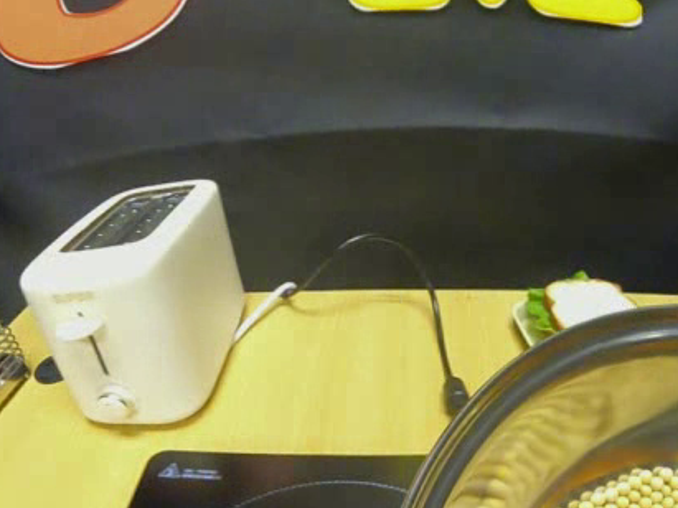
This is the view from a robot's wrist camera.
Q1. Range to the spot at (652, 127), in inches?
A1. roughly 21.2 in

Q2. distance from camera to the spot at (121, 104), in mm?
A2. roughly 555 mm

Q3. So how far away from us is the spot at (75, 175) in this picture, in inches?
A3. roughly 23.0 in

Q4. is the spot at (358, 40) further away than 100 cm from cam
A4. no

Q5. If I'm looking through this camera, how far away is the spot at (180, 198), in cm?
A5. roughly 44.8 cm

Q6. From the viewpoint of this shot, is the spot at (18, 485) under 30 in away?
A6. yes

